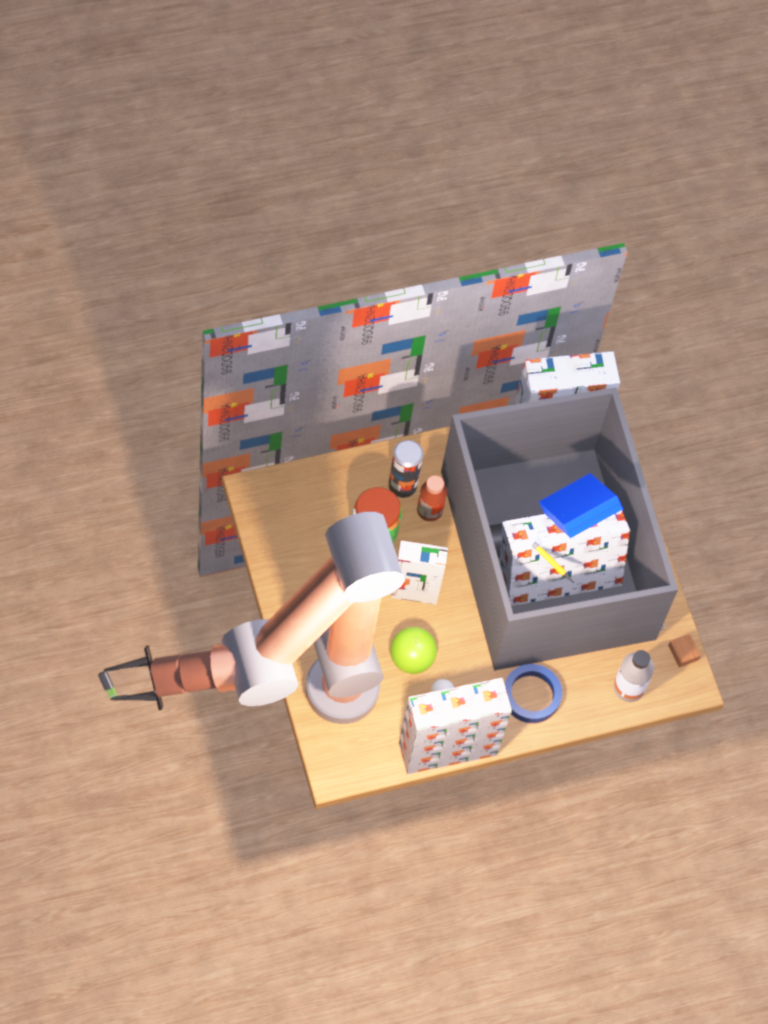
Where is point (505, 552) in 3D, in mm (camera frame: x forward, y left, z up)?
(4471, -213, -71)

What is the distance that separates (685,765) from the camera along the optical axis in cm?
514.4

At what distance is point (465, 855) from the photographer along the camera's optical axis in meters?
5.03

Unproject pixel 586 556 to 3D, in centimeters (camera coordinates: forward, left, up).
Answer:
(447.0, -35.5, -7.8)

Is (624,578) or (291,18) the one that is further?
(291,18)

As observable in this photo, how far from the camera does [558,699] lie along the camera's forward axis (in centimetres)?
445.1

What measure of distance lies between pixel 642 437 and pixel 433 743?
1.39 meters

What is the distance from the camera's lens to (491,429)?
452.1cm

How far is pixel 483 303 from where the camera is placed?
4526 mm

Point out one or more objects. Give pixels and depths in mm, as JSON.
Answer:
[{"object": "block", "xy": [684, 650], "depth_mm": 4511}, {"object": "bottle", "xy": [432, 499], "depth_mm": 4538}]

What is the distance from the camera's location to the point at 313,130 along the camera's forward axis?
5.75 metres

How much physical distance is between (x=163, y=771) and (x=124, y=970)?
1.342 feet

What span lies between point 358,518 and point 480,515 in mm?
491

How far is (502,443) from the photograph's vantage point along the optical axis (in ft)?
15.04

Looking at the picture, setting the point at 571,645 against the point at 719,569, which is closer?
the point at 571,645

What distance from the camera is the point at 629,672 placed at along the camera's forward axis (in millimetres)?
4396

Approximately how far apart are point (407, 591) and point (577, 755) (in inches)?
31.57

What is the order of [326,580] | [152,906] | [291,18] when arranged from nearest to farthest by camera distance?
1. [326,580]
2. [152,906]
3. [291,18]
